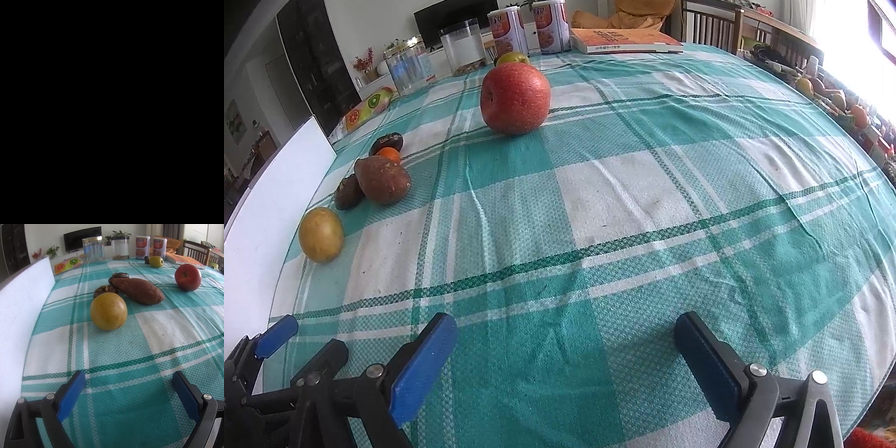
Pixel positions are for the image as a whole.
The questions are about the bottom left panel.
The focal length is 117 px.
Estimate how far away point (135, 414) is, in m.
0.090
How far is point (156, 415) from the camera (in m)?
0.088
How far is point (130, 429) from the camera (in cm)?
8.1
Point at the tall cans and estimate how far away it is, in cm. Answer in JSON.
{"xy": [142, 247], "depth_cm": 39.0}
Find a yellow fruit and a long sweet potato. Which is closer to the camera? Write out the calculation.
Yellow fruit: pixel (108, 311), depth ~ 12.9 cm
Long sweet potato: pixel (139, 290), depth ~ 17.6 cm
Depths: 12.9 < 17.6
Closer: yellow fruit
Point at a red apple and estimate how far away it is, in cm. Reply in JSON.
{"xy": [187, 277], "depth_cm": 20.8}
